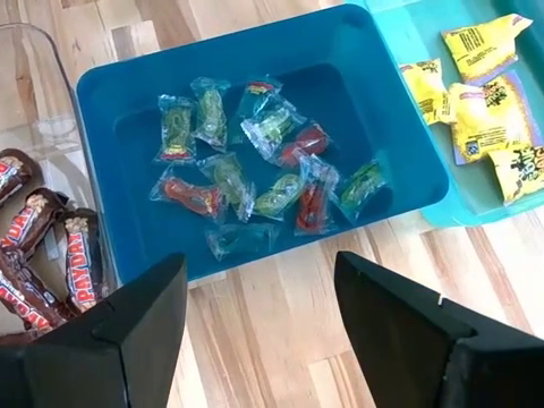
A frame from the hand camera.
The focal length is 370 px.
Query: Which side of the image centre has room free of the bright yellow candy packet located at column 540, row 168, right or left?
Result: left
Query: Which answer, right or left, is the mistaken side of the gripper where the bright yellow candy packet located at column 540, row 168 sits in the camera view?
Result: left
